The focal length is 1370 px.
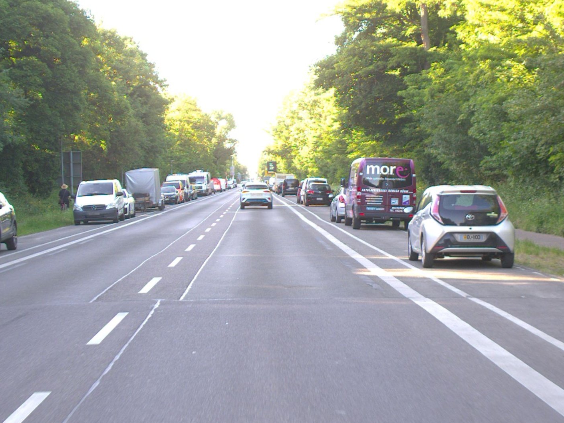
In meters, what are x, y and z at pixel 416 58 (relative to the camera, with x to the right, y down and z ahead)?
(7.52, -8.47, 76.26)

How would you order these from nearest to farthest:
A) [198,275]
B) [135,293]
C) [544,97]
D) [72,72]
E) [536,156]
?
[135,293], [198,275], [544,97], [536,156], [72,72]

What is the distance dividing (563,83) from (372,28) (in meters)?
41.7

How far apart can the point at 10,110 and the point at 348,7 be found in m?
22.0

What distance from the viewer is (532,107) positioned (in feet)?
142

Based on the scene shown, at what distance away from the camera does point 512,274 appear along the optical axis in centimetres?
2254

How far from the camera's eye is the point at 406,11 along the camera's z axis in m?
77.3

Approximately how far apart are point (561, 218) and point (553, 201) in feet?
20.6

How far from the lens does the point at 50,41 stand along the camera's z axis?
7353cm

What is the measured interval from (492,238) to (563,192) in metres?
21.1

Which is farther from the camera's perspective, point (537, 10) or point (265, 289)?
point (537, 10)

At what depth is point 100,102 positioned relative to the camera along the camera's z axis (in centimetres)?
7773

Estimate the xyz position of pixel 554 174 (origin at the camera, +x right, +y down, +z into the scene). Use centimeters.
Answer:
(932, -125, 4685)

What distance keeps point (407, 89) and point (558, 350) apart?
6570 cm

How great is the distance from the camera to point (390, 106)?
78094mm

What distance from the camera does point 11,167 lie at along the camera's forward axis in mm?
76988

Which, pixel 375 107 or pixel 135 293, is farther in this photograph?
pixel 375 107

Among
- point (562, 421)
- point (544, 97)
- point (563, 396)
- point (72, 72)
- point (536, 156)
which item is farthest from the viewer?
point (72, 72)

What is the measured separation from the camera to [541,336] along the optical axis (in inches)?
530

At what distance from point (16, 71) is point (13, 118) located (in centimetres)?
992

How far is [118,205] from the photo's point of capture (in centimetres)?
5789

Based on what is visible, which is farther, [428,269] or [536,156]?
[536,156]

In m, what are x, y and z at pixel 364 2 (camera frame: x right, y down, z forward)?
(4.65, -11.67, 77.02)
